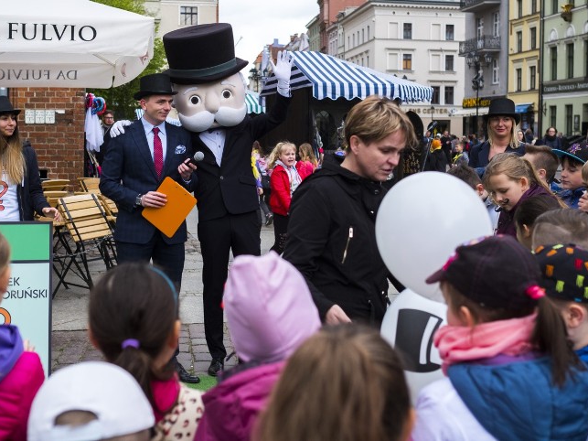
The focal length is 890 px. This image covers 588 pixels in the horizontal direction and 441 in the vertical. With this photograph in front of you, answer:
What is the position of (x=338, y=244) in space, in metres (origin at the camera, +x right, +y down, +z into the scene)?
(0.19, 0.10, 3.82)

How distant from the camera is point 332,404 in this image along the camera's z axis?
1.69m

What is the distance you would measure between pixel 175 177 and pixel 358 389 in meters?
4.52

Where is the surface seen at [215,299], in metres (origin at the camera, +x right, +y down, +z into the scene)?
(-0.55, 0.55, 6.25)

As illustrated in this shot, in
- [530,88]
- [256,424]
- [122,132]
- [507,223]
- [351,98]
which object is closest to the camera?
[256,424]

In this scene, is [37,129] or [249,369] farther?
[37,129]

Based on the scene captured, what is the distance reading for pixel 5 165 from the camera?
6.72m

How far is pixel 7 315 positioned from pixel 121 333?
3.11 m

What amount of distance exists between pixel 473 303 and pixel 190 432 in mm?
867

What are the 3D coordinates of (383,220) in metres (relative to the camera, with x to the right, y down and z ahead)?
(0.33, 0.00, 3.26)

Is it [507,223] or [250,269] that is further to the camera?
[507,223]

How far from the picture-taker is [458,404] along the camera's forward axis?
7.72ft

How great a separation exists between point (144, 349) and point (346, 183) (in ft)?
5.45

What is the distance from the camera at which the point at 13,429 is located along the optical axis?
2.53 metres

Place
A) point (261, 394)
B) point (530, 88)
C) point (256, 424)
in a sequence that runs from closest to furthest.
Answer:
1. point (256, 424)
2. point (261, 394)
3. point (530, 88)

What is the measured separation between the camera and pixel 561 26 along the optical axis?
57348mm

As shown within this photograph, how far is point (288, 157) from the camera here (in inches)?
490

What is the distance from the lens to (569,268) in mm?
2739

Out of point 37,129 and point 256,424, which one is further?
point 37,129

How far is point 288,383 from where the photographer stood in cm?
174

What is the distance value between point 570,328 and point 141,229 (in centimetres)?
370

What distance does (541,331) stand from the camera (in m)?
2.38

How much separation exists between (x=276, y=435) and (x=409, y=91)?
17.5 meters
